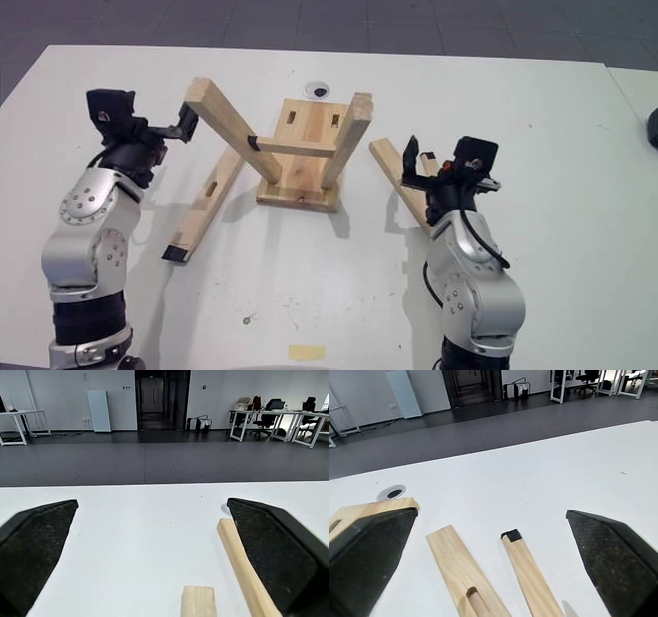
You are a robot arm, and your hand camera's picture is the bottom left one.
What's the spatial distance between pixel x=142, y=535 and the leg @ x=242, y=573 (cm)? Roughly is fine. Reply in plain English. Roughly 18 cm in a straight line.
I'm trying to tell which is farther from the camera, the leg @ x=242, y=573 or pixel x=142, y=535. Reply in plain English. Pixel x=142, y=535.
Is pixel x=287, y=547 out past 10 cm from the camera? no
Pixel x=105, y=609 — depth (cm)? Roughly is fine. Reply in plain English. Depth: 19 cm.
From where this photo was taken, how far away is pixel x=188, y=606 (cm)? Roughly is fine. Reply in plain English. Its depth is about 18 cm.
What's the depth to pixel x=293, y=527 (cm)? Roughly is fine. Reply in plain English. Its depth is about 6 cm.
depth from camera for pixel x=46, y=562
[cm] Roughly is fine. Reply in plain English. Pixel x=46, y=562 sits about 7 cm away.
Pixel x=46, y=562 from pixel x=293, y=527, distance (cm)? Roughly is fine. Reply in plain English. Estimated: 10 cm.
